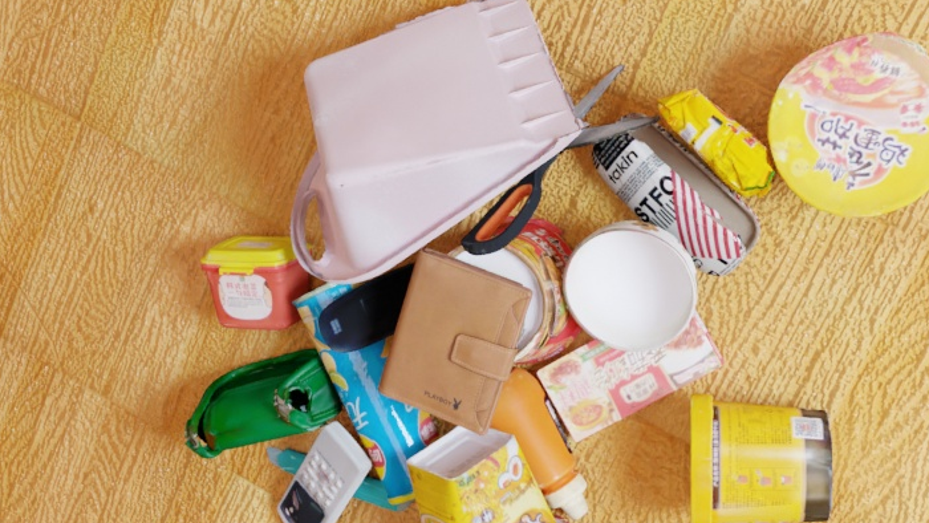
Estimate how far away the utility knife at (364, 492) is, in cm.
119.0
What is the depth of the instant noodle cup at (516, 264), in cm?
107.2
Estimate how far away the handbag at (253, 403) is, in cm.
114.4
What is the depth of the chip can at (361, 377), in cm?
112.8
